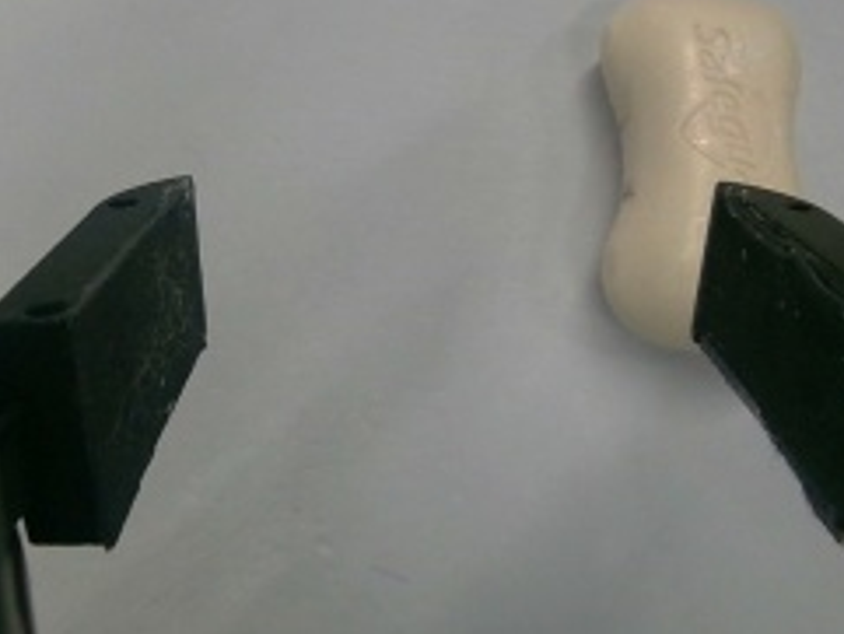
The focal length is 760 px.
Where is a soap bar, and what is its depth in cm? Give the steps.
Pixel: (698, 57)
Edges: (625, 171), (793, 171)
Size in the image = 793 - 625 = 168 px
Actual size ~ 3.7 cm
Depth = focal length * actual size / size in the image = 760 * 3.7 / 168 = 16.7 cm
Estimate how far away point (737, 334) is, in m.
0.10
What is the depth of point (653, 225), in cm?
17.1
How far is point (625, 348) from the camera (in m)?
0.19
